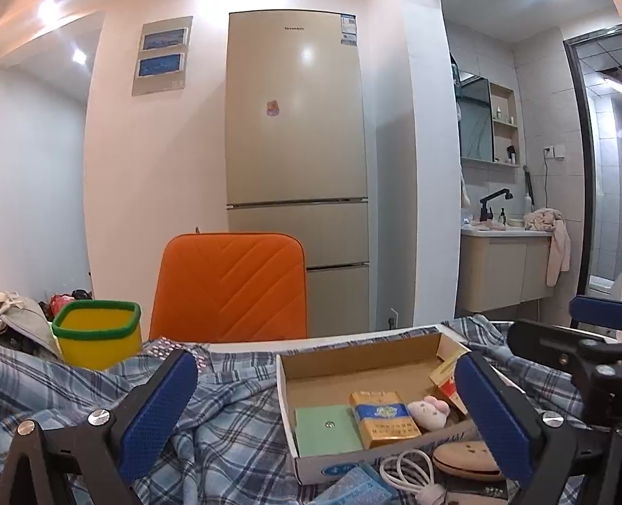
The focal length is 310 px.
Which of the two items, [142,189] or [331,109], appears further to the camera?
[142,189]

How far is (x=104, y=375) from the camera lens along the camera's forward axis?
257mm

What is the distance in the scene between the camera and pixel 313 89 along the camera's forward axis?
1.049 meters

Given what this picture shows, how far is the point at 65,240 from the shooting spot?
2.413 metres

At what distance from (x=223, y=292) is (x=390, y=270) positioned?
115.3 cm

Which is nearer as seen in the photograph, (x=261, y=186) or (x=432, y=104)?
(x=261, y=186)

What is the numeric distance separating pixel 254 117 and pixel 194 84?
0.719 m

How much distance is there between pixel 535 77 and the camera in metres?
1.540

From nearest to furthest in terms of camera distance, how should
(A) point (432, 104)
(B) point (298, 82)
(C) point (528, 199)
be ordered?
(B) point (298, 82) < (A) point (432, 104) < (C) point (528, 199)

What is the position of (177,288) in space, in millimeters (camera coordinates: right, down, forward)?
(-290, 75, 621)

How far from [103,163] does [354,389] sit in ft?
5.698

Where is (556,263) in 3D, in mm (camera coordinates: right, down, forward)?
(1451, 49, 1401)

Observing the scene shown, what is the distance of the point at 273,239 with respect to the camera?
58.4 centimetres

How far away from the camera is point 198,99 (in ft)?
4.701

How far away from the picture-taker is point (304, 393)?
0.352 m

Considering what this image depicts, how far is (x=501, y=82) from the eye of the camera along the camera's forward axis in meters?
1.698

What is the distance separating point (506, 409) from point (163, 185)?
1687 mm

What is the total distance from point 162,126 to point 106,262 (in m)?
0.812

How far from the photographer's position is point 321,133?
1.081 meters

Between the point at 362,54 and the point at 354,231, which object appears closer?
the point at 354,231

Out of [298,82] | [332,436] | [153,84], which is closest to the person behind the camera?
[332,436]

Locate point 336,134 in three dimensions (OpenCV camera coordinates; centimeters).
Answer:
(9.3, -44.2, 109.0)

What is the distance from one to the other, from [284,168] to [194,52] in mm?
1052
